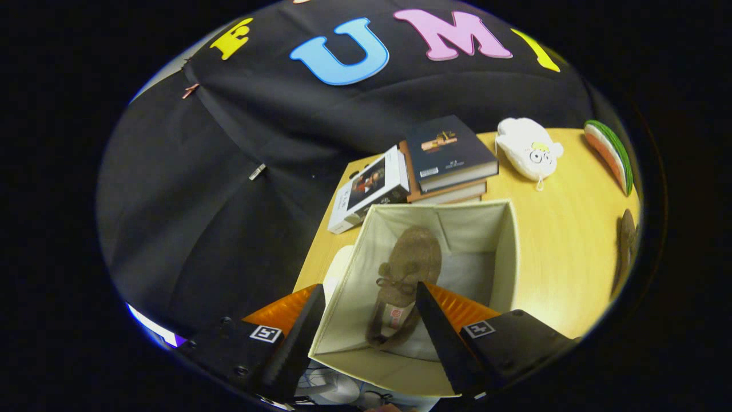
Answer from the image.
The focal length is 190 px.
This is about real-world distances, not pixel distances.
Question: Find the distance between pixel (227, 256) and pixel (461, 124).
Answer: 106.0 cm.

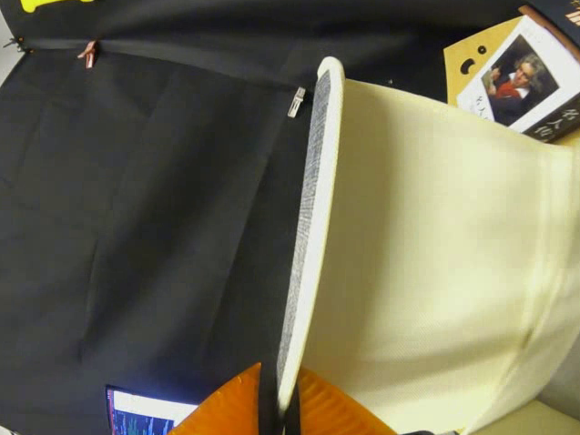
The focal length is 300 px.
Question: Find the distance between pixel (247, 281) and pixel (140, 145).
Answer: 56.9 cm.

